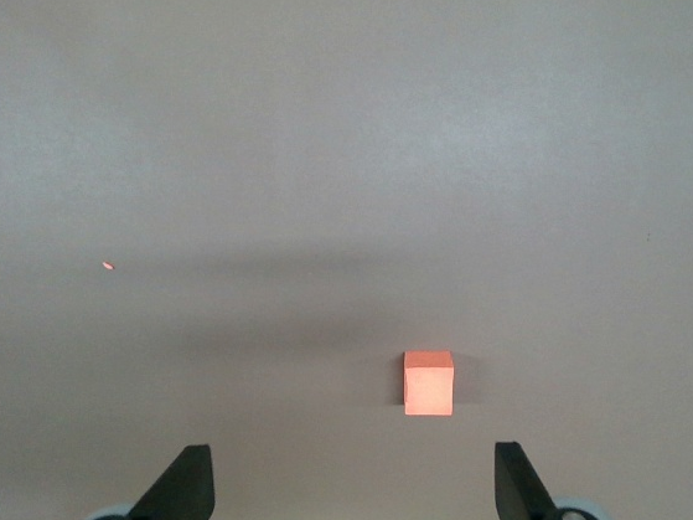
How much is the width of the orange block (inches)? Something like 2.3 inches.
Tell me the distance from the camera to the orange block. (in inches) The camera is 23.2 inches from the orange block.
